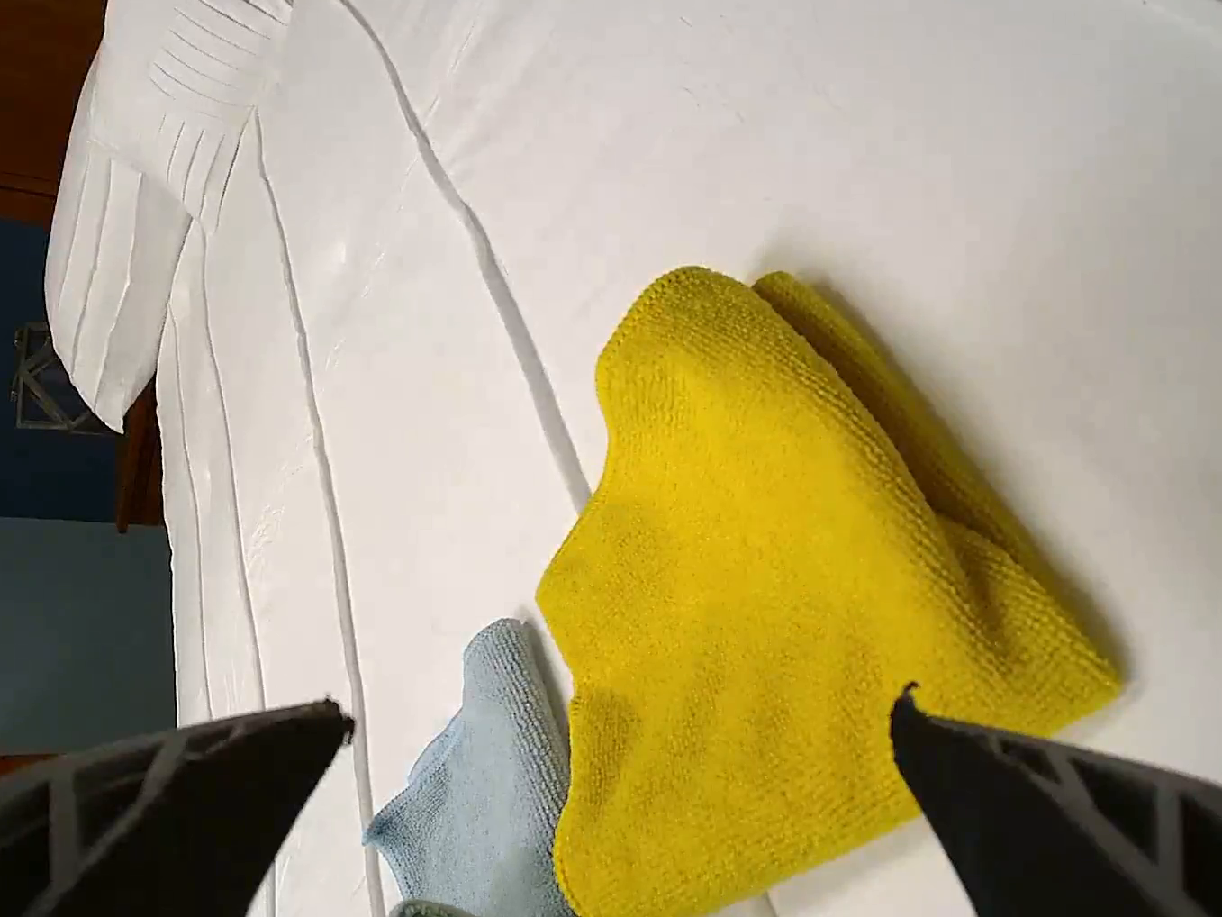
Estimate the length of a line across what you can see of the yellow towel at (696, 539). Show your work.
Real span ≈ 13.1 cm
Endpoints: (597, 372), (873, 838)
Apparent span = √((873 − 597)² + (838 − 372)²) = 542 px
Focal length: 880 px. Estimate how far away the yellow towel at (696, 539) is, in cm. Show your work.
Depth = focal length × real span ÷ apparent span = 880 × 13.1 ÷ 542 = 21.3 cm
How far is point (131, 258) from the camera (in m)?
1.32
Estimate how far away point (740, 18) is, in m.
0.28
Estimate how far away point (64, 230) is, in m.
1.36
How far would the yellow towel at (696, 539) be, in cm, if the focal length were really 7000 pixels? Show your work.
Depth = focal length × real span ÷ apparent span = 7000 × 13.1 ÷ 542 = 169.2 cm
